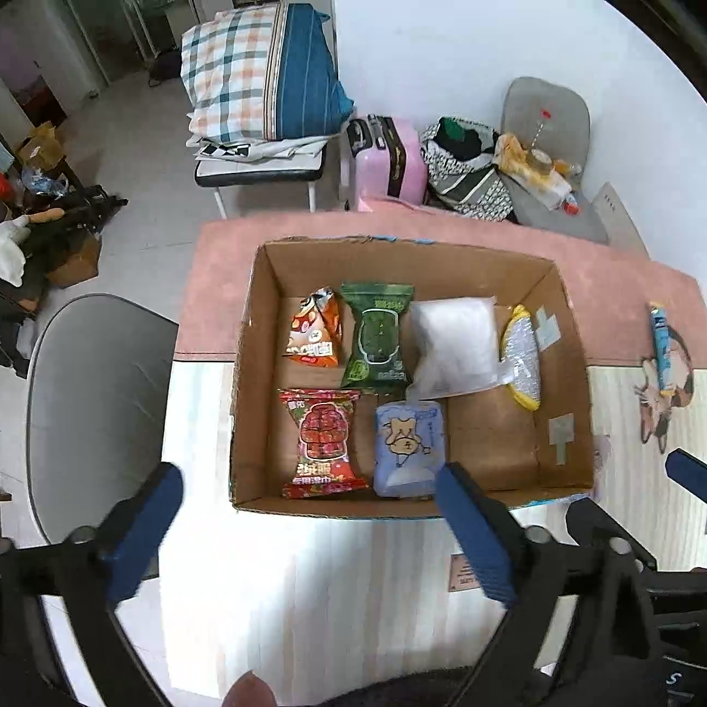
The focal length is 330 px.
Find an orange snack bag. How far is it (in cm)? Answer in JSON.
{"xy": [315, 335], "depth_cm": 33.0}
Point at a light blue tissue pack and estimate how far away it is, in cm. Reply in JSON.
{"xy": [409, 449], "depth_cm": 30.8}
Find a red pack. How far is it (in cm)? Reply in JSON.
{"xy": [322, 440], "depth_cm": 30.8}
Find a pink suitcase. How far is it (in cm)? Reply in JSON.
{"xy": [383, 162], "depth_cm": 80.2}
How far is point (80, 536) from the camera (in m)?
0.067
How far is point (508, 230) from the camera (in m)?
0.420
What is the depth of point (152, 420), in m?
0.426
